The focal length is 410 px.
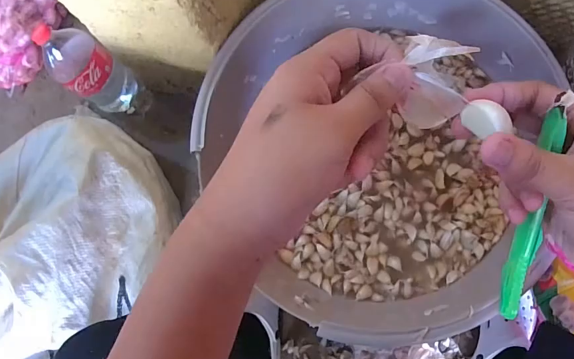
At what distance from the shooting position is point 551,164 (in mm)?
150

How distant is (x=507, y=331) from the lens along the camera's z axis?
547 mm

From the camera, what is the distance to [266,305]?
61.4cm

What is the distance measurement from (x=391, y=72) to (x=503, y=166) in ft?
0.22

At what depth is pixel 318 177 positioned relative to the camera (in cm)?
16.8

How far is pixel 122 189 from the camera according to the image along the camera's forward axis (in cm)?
50.2

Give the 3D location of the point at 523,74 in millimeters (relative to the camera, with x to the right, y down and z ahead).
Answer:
(364, -186, 570)

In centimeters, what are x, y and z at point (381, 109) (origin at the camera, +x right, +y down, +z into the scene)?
(4.1, -3.2, 18.0)

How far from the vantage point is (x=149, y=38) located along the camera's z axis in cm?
53.3

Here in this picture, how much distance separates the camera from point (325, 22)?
0.66m

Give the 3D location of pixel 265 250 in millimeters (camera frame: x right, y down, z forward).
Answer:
(-10, 31, 184)

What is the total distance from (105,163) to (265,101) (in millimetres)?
390

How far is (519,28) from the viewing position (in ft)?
1.74

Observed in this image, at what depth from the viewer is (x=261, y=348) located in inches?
23.11
